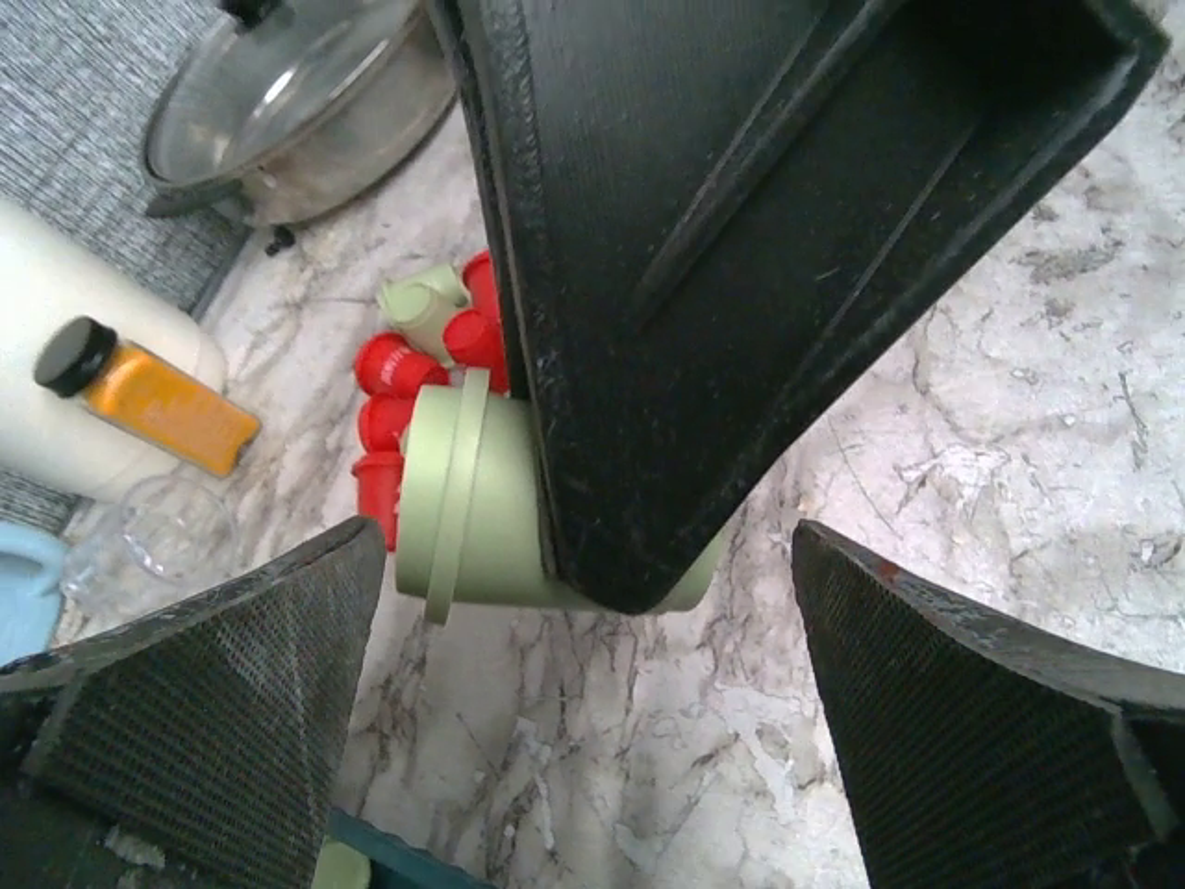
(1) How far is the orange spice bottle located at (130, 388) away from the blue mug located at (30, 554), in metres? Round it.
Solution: 0.12m
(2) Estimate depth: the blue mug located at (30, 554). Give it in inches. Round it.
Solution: 16in
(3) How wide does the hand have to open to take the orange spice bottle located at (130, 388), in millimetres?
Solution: 41mm
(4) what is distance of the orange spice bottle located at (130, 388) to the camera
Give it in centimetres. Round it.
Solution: 38cm
